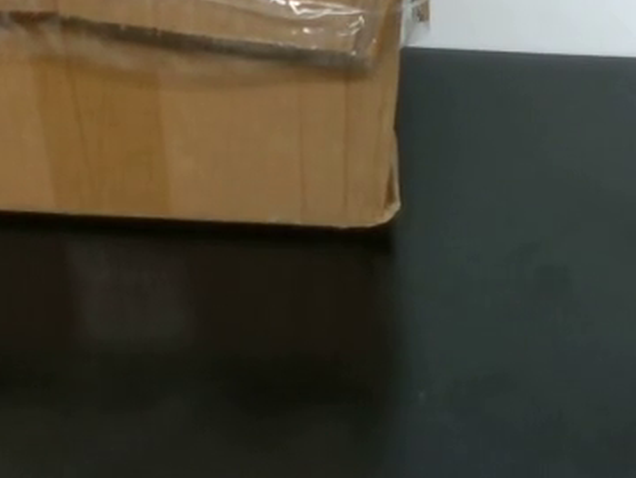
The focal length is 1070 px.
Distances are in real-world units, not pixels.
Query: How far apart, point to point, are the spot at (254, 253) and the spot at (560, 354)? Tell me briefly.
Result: Looks like 14.1 centimeters.
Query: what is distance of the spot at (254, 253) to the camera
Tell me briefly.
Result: I'd say 47.9 centimeters.
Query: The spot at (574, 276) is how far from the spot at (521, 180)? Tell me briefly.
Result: About 7.4 centimeters.
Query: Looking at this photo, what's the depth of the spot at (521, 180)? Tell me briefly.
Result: Depth: 52.6 centimeters.
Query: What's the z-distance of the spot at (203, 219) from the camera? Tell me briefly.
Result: That's 49.4 centimeters.
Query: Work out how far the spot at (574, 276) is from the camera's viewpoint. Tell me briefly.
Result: It's roughly 47.0 centimeters from the lens.
